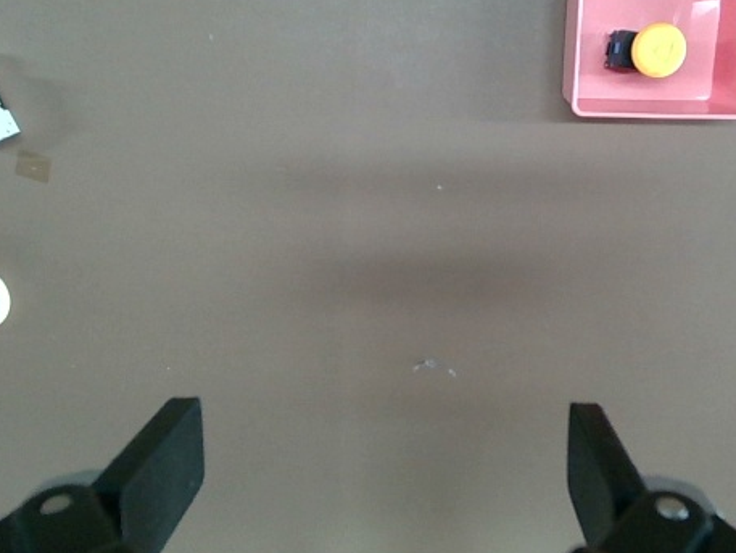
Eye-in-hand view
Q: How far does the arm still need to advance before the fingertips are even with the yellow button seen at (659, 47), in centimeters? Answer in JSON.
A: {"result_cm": 29.4}
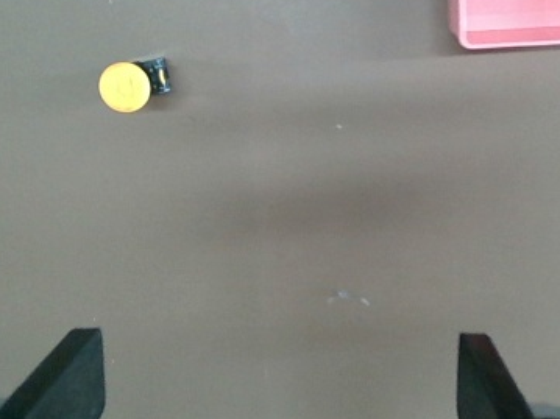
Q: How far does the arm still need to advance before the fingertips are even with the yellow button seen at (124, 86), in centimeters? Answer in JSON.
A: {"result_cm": 30.8}
